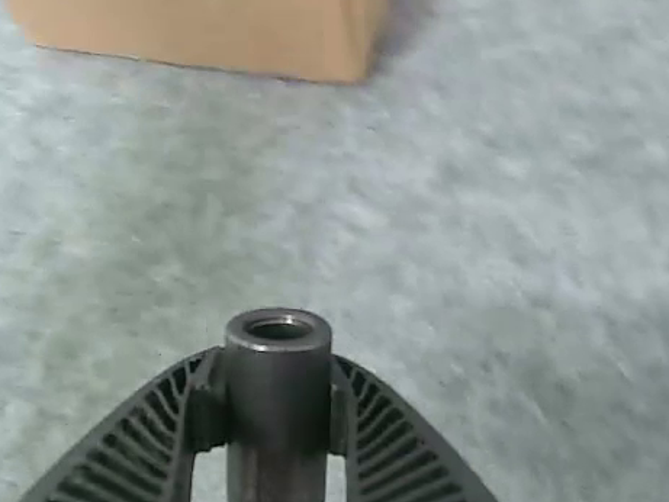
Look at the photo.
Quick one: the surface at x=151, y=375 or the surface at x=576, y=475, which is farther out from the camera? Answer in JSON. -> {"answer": "surface at x=151, y=375"}
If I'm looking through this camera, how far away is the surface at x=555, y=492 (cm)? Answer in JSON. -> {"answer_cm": 21.5}
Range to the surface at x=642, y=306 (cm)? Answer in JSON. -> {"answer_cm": 24.1}
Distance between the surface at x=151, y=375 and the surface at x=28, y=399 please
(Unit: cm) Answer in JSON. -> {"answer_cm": 5.1}
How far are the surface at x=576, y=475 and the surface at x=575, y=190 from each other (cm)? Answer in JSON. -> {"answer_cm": 11.1}
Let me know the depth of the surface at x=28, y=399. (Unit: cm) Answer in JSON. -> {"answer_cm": 25.5}
